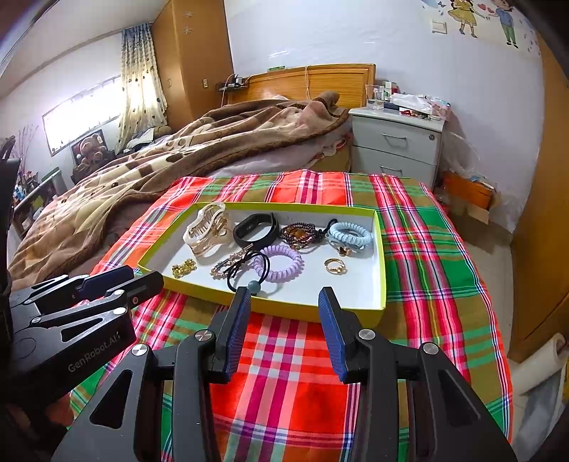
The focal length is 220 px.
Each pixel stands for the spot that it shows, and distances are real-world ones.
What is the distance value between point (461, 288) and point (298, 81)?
157.9cm

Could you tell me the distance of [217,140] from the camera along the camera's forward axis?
965 mm

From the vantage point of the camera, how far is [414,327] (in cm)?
16.7

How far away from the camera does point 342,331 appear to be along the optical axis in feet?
0.266

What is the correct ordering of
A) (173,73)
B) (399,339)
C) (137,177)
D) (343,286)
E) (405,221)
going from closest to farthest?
1. (399,339)
2. (343,286)
3. (405,221)
4. (137,177)
5. (173,73)

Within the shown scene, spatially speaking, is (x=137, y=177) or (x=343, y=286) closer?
(x=343, y=286)

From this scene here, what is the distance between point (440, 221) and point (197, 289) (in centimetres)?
34.4

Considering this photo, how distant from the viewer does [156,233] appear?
33.8cm

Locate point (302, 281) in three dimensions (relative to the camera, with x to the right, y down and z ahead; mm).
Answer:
(20, 45, 229)

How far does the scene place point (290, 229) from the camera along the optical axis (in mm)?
289

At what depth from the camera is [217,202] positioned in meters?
0.312

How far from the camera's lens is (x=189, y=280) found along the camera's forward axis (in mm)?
245

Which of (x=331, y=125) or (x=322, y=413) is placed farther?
(x=331, y=125)

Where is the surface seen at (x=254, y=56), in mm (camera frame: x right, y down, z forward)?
(-260, -1635, 1447)

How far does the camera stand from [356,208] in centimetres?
27.0

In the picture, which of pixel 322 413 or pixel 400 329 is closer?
pixel 322 413

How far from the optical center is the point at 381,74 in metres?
0.933

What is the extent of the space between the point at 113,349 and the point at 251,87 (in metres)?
2.030

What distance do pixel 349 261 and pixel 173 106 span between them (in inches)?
97.53

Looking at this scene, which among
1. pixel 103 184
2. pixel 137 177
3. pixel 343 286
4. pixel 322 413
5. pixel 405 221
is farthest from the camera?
pixel 103 184

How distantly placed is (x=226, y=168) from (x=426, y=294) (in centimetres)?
58.6

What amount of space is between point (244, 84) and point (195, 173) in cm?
152.9

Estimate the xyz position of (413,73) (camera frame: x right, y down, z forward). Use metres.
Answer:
(0.728, -0.923, 0.797)
